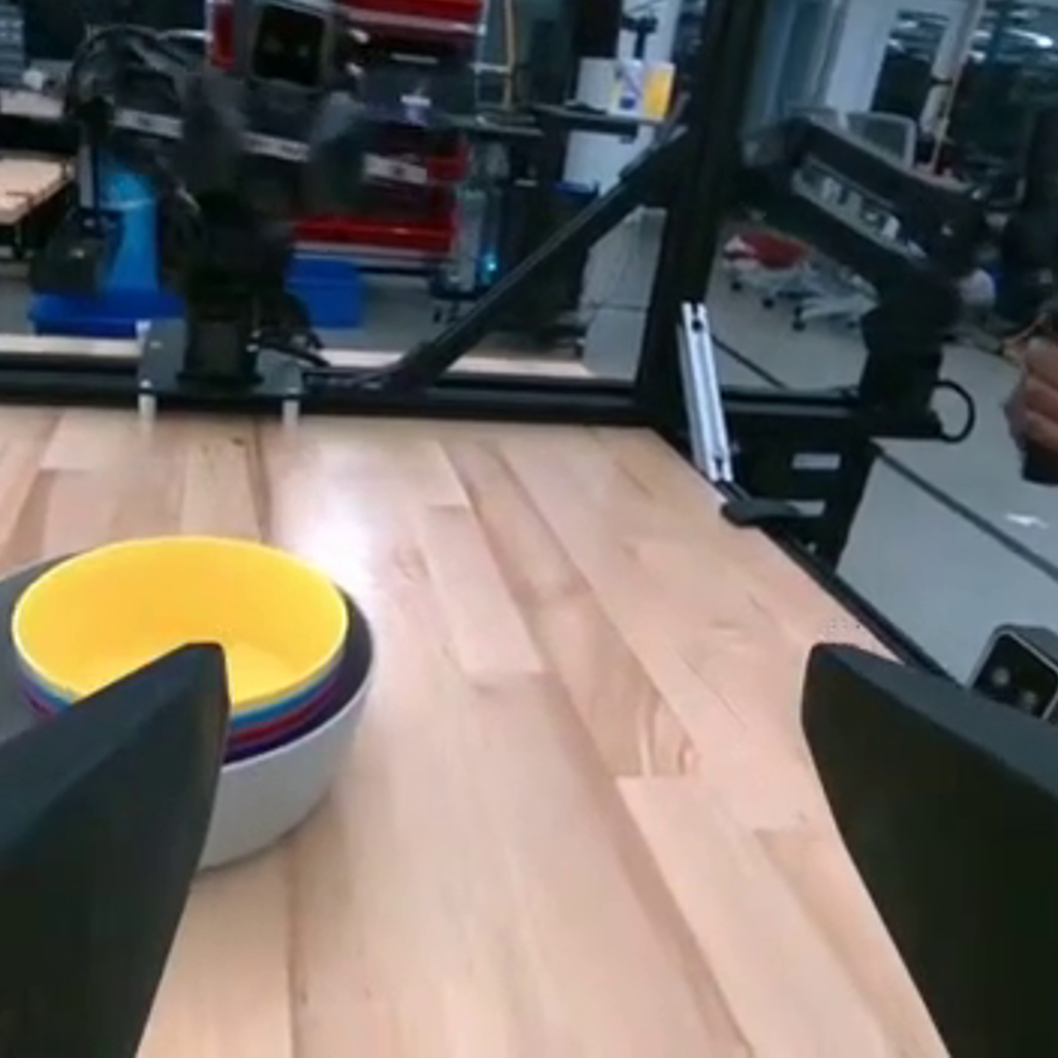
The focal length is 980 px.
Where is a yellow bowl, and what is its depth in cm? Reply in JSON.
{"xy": [142, 596], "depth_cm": 39.6}
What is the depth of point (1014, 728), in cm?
8.2
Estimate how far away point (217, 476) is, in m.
0.655
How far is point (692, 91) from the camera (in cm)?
74.0
